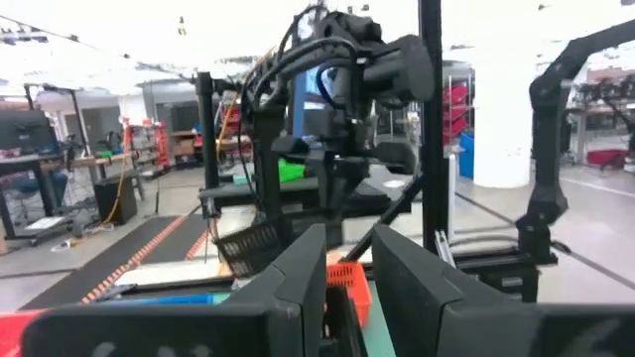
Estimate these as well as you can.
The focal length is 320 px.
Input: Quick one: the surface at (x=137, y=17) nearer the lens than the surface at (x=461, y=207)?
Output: nope
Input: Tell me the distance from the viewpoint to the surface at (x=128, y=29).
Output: 14.4 feet
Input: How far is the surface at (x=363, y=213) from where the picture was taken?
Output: 3.5 feet
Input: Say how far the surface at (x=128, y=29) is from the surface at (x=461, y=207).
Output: 16.1 feet
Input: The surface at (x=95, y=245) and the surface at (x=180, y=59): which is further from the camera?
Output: the surface at (x=180, y=59)
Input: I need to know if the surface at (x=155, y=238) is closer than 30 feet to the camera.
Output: yep
